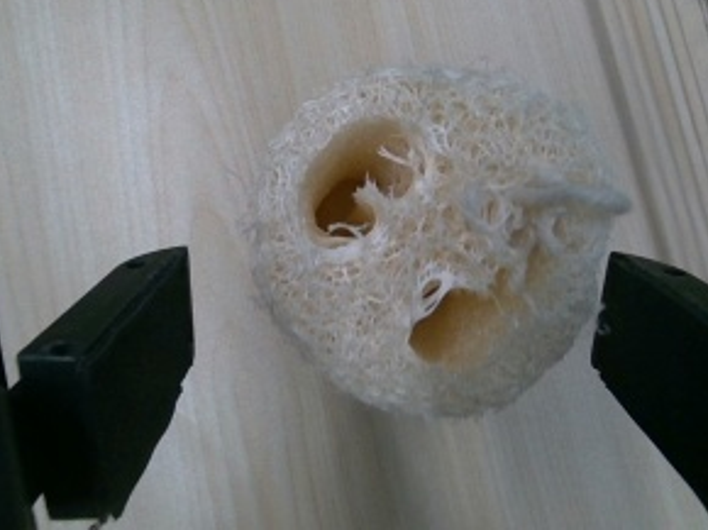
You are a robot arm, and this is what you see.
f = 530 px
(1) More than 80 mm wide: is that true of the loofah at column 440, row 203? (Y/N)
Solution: N
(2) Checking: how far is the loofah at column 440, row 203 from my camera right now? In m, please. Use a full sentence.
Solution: The range from the camera to the loofah at column 440, row 203 is 0.092 m.
